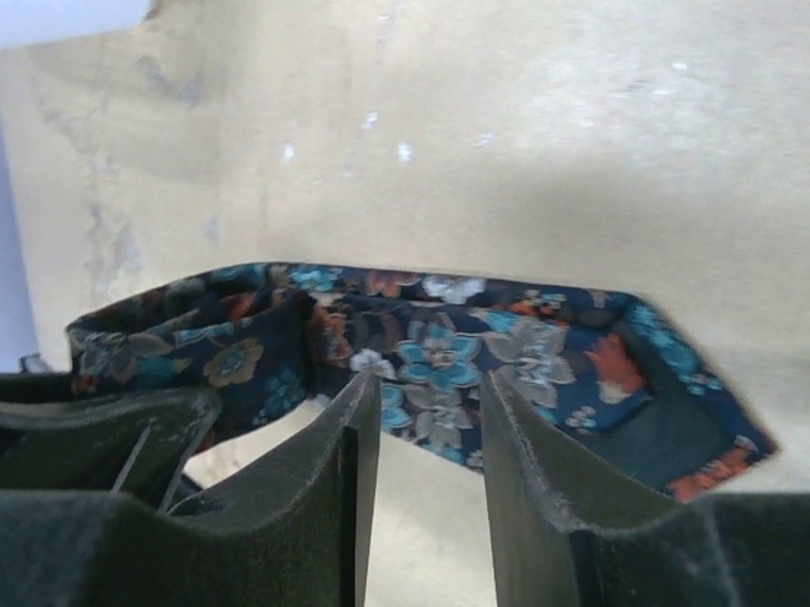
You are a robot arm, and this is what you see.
Tell the distance of the fingers tips to the fabric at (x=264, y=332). [centimetres] 12.8
